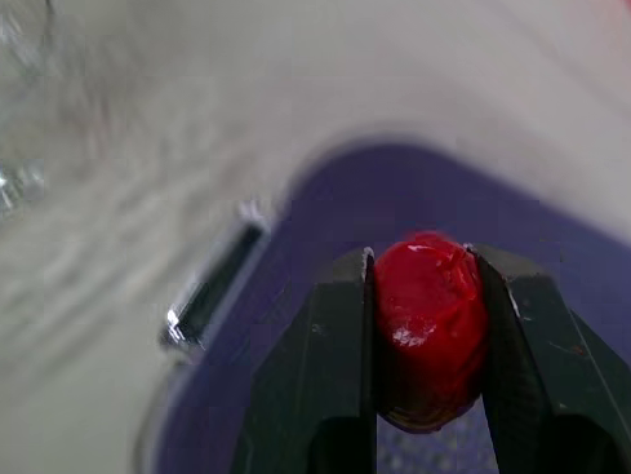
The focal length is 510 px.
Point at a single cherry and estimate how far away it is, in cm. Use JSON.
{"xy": [429, 326], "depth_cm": 7.4}
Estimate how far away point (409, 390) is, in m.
0.08
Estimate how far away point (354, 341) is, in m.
0.07
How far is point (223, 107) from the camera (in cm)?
24.6
